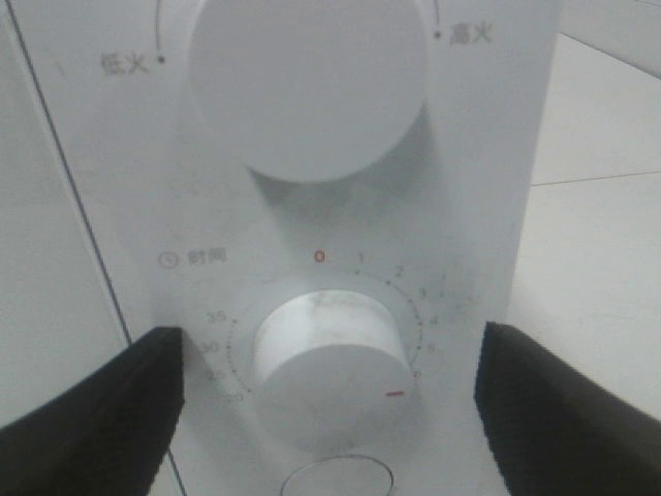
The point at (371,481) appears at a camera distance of 16.5cm.
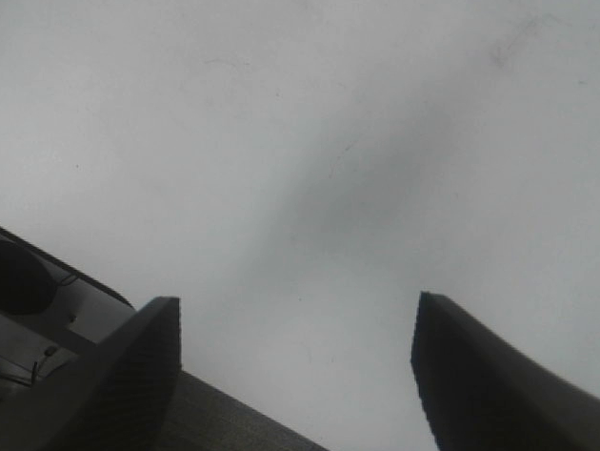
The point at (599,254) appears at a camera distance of 36.9cm.
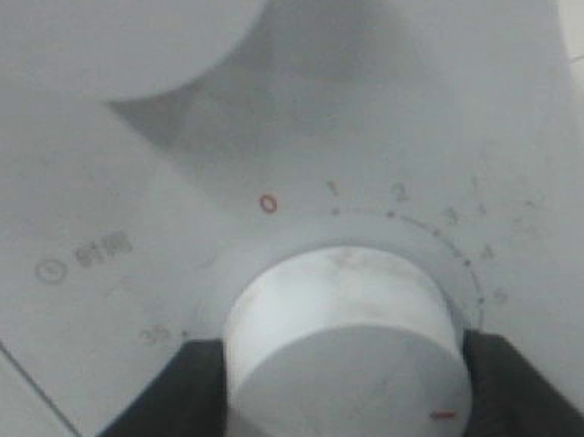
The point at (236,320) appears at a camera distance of 11.7cm.
